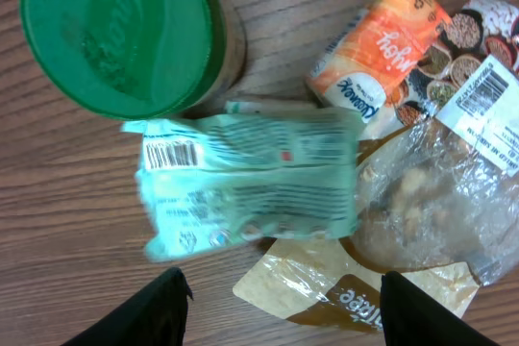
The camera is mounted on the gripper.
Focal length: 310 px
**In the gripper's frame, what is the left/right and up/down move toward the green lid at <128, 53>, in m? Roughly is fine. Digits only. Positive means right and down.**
-0.06, -0.06

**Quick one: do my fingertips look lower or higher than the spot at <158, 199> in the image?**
Lower.

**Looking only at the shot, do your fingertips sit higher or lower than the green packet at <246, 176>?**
Lower.

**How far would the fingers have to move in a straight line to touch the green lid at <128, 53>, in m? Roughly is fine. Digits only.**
0.10

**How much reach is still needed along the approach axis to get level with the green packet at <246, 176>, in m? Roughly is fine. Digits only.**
0.06

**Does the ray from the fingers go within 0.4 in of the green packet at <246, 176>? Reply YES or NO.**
NO.

